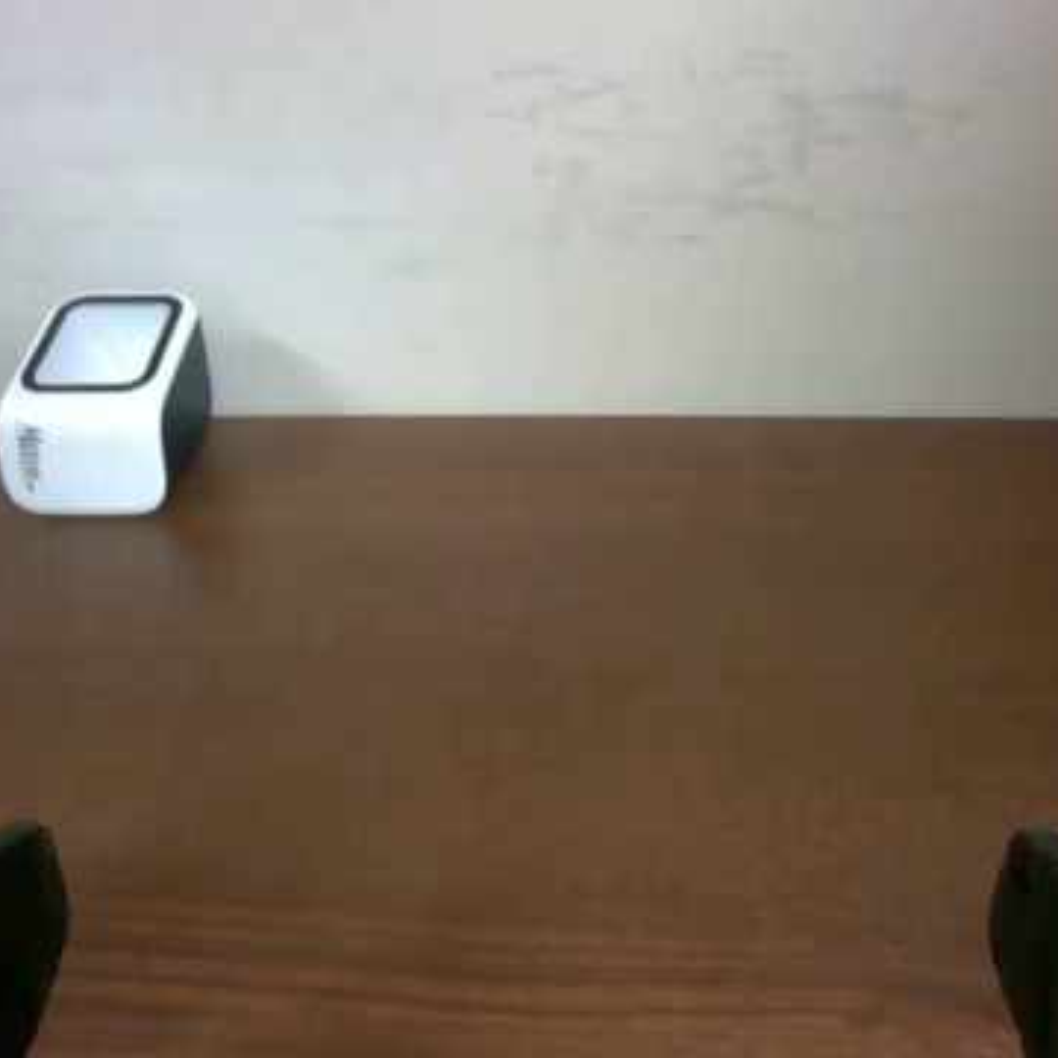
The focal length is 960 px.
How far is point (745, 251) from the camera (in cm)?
57.3
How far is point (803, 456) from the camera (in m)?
0.572
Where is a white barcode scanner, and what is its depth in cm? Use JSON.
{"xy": [104, 412], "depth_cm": 49.4}
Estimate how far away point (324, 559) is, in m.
0.474
